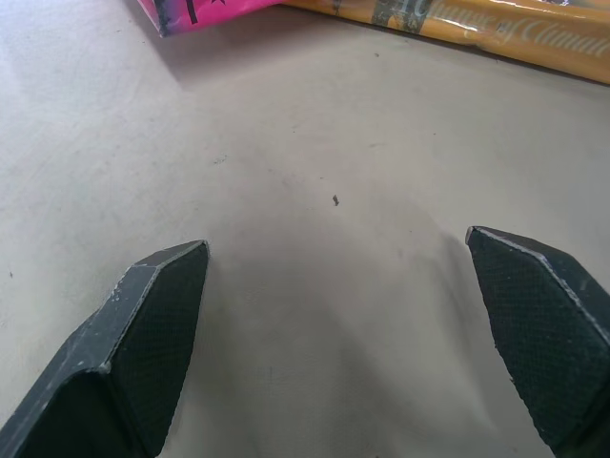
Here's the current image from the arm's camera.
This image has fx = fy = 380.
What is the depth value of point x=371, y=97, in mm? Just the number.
143
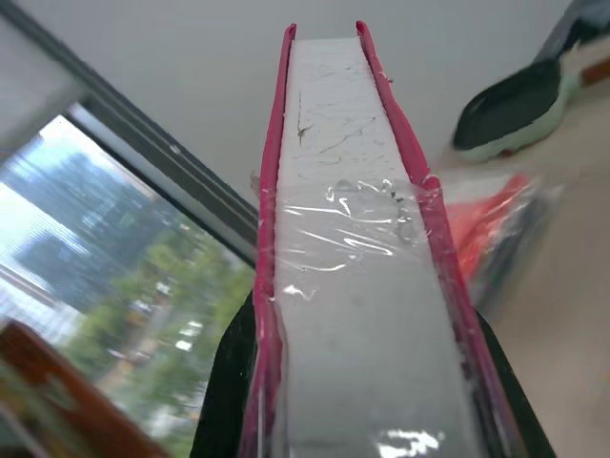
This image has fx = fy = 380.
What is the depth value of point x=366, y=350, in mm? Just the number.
64
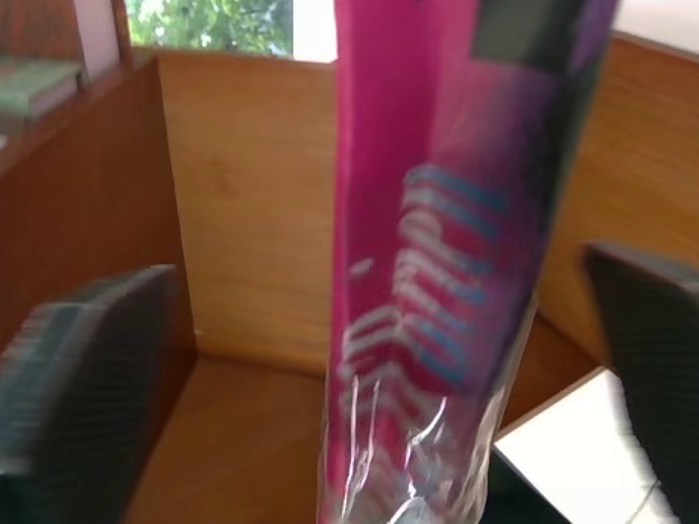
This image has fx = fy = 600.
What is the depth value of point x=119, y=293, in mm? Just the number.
80
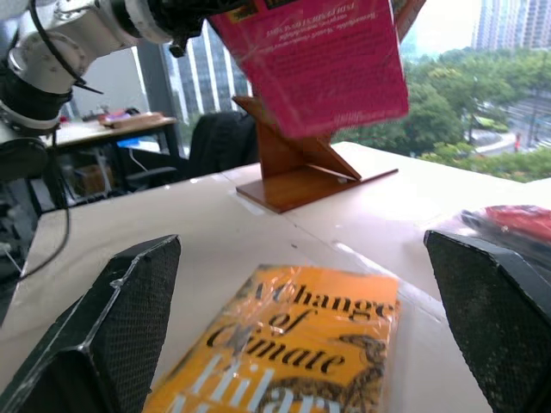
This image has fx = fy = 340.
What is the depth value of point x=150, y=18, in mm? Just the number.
288
